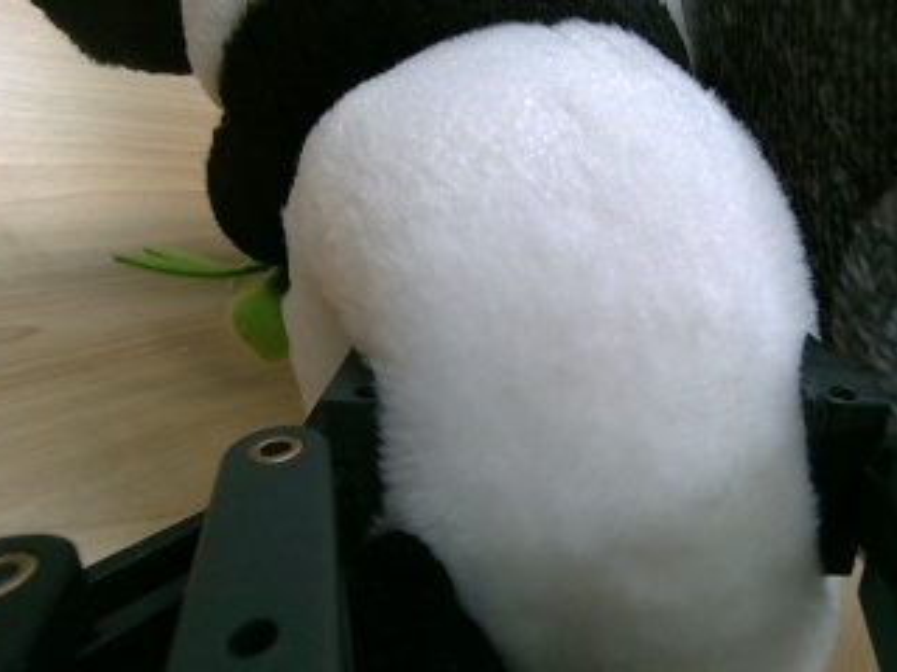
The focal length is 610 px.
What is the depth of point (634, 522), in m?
0.074
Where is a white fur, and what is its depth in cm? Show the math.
Location: (545, 233)
Opposite edges: (375, 368), (803, 337)
Size in pixels = sqrt((803 - 375)^2 + (368 - 337)^2) = 429 px
Physical size ≈ 5.8 cm
Depth = focal length * physical size / size in pixels = 610 * 5.8 / 429 = 8.2 cm
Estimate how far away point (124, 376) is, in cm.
18.7
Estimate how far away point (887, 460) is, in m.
0.075
